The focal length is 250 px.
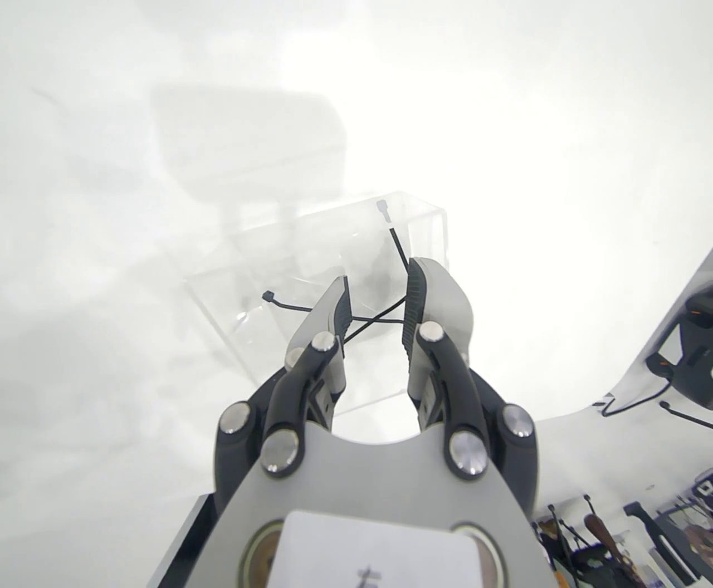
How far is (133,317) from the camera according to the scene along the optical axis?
0.420ft

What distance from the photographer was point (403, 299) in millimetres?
160

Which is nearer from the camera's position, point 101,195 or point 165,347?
point 101,195

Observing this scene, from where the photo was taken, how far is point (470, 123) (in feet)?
0.39

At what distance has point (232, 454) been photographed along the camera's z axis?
61 millimetres

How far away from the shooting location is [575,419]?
179.4cm

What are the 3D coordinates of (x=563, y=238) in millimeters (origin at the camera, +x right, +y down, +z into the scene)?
(125, -25, 167)

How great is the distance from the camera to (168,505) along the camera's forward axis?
210 mm

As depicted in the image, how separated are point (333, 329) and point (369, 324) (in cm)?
7.4

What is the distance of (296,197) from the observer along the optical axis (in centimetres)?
11.8

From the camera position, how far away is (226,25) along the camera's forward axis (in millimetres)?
86

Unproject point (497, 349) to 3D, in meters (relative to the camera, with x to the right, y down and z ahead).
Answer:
(0.101, 0.063, 0.209)

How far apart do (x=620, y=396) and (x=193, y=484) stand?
2555 mm

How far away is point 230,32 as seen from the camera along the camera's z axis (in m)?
0.09

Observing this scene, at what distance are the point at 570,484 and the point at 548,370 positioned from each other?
130.28 inches

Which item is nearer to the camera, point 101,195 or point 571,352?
point 101,195

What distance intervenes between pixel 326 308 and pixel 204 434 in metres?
0.16

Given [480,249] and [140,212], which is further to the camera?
[480,249]

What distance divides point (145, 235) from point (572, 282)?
0.27m

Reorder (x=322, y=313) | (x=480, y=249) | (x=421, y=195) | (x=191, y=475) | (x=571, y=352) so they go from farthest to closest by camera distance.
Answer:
1. (x=571, y=352)
2. (x=191, y=475)
3. (x=480, y=249)
4. (x=421, y=195)
5. (x=322, y=313)

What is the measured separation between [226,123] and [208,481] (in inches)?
10.60

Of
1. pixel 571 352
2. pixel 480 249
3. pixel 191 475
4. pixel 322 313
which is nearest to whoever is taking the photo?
pixel 322 313

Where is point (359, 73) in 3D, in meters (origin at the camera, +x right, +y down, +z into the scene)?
(-0.008, -0.082, 0.101)
